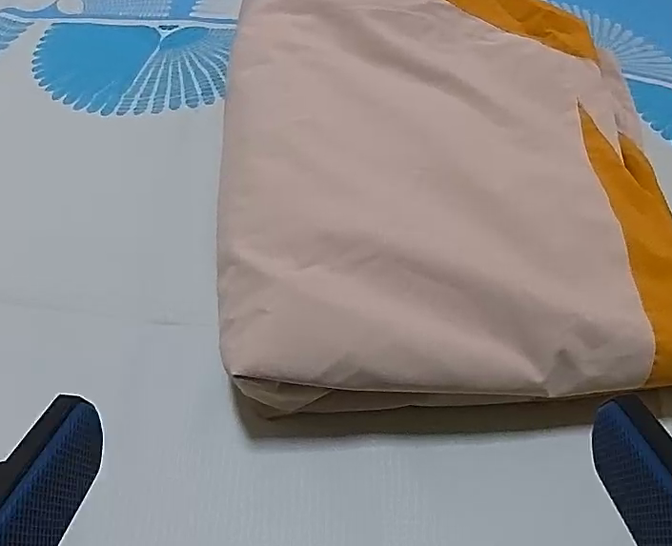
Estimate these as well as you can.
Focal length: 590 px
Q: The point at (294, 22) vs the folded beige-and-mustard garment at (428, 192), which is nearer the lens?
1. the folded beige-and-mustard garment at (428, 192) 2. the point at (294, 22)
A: 1.
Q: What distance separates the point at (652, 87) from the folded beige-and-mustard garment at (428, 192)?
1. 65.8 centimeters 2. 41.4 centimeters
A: 2.
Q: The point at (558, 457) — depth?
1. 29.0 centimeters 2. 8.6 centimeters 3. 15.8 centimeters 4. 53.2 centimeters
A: 1.
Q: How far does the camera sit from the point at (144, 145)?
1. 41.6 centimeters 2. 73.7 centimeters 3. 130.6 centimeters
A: 1.
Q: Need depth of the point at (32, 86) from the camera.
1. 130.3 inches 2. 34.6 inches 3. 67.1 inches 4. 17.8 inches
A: 4.
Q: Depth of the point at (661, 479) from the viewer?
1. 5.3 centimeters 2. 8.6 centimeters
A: 2.
